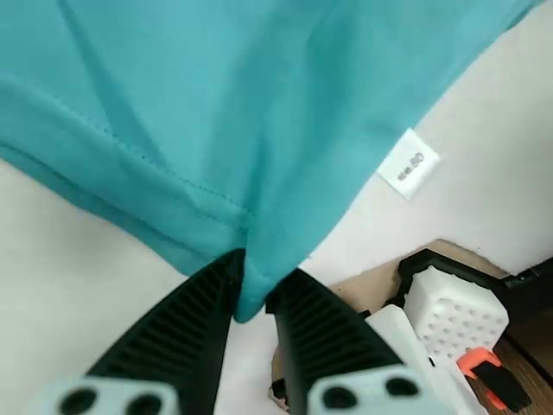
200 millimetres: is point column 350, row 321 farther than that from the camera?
no
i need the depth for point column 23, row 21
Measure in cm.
It's 10.3 centimetres away.
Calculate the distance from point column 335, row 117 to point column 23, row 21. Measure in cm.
About 9.1 centimetres.
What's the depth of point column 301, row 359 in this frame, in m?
It's 0.090 metres away.
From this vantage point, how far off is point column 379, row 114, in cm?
The camera is 12.6 centimetres from point column 379, row 114.
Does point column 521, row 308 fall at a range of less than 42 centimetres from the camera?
yes
